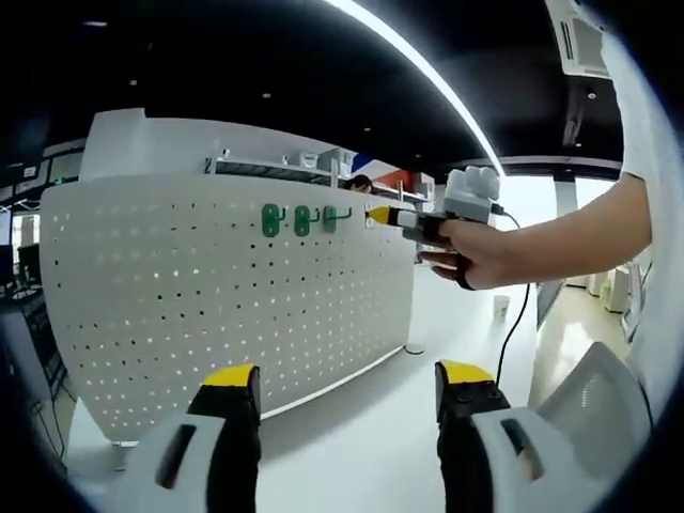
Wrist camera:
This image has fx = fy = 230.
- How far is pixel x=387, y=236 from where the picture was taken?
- 465 millimetres.
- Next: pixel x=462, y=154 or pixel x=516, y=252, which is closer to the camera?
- Pixel x=516, y=252.
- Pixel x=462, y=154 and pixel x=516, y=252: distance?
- 4885 millimetres.
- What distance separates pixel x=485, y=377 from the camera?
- 80 millimetres.
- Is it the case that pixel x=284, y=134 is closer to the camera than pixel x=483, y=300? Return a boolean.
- False
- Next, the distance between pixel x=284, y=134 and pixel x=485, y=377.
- 3422 millimetres.
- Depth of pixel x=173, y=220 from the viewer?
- 200 millimetres.
